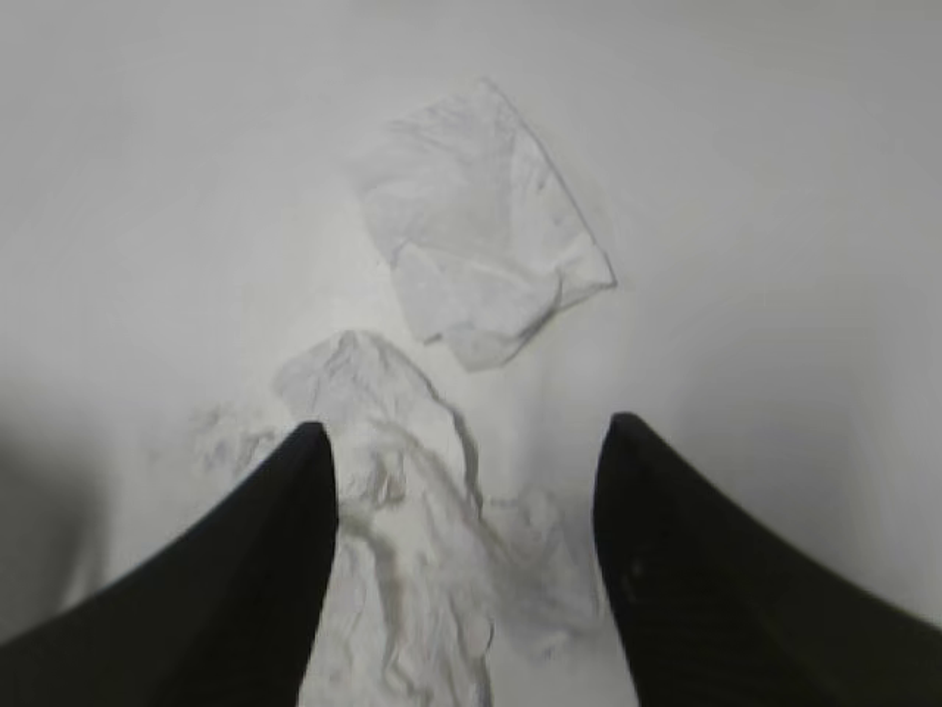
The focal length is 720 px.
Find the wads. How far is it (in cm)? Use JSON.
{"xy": [458, 282], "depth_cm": 25.8}
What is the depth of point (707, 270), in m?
0.26
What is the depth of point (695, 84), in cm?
26.3
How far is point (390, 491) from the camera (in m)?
0.26
